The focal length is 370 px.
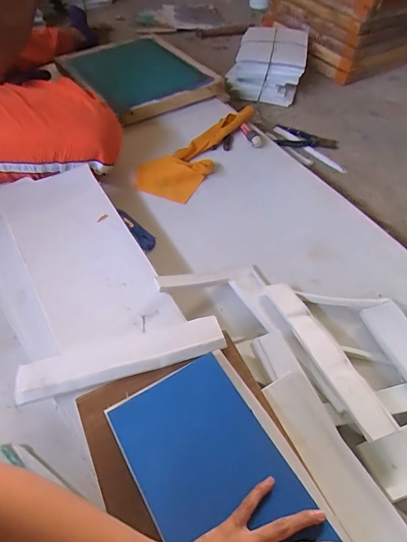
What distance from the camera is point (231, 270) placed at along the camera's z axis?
2.246 feet

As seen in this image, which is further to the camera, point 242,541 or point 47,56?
point 47,56

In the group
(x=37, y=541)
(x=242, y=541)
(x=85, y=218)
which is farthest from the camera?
(x=85, y=218)

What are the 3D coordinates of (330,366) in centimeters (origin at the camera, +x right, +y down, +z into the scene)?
(18.1, 13.5, 52.9)

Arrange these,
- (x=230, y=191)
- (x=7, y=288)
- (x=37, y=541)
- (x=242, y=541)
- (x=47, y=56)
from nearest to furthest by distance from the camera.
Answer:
1. (x=37, y=541)
2. (x=242, y=541)
3. (x=7, y=288)
4. (x=230, y=191)
5. (x=47, y=56)

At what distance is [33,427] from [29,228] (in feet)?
1.21

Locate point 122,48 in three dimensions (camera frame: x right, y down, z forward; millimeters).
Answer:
(-276, -762, 1272)

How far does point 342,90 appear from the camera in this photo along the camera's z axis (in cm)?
136.2

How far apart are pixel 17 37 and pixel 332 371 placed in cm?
84.8

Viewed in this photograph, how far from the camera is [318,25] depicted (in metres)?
1.44

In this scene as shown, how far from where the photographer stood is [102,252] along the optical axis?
0.67 m

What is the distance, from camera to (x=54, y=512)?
26.5cm

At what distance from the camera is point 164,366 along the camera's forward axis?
512mm

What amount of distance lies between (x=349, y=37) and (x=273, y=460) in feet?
4.39

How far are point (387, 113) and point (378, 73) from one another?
0.795 feet

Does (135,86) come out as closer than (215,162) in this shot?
No

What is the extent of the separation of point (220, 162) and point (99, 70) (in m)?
0.59

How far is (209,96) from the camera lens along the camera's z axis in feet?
3.69

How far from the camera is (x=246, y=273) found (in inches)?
26.85

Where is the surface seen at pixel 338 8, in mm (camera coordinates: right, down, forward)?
(484, -940, 1329)

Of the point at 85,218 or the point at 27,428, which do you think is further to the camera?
the point at 85,218

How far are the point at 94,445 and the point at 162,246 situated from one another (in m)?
0.46

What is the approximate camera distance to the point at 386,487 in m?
0.45
